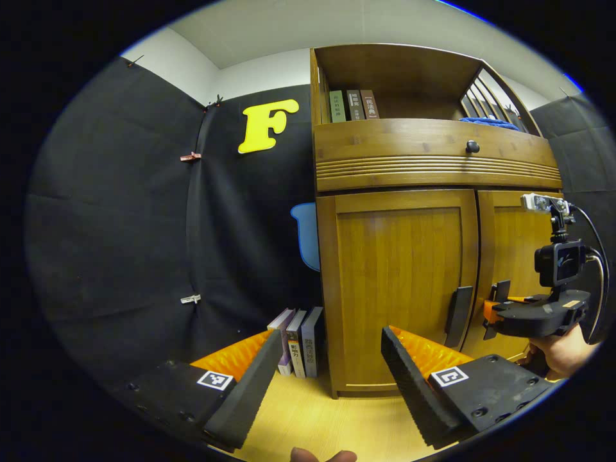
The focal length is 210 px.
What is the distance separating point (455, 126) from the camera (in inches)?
10.73

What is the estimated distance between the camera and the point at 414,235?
311mm

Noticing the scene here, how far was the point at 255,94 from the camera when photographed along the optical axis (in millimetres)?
891

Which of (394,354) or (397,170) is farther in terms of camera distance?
(397,170)

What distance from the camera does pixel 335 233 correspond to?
347 mm

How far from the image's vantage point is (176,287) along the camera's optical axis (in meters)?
0.744

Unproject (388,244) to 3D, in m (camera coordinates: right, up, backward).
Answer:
(0.135, -0.026, -0.326)

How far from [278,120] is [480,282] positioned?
103.1 cm

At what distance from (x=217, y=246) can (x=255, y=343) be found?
84.7cm

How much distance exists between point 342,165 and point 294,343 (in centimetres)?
54.4

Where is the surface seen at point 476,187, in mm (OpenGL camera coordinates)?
(299, 92, -269)

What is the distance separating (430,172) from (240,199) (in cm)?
76.9

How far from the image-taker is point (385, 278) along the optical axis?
1.083 feet

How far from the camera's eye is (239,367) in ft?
0.284

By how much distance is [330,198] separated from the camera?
0.344 m

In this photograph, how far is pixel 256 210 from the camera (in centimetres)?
85.8

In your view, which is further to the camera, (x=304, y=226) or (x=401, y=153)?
(x=304, y=226)

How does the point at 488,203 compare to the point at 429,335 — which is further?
the point at 429,335

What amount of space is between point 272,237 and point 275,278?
201 mm

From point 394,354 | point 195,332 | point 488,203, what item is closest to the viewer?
point 394,354

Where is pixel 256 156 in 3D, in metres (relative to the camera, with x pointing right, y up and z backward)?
(-0.240, 0.380, -0.859)

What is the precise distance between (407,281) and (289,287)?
0.612 m

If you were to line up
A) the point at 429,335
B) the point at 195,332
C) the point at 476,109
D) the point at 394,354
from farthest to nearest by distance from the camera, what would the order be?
the point at 195,332 > the point at 476,109 > the point at 429,335 > the point at 394,354
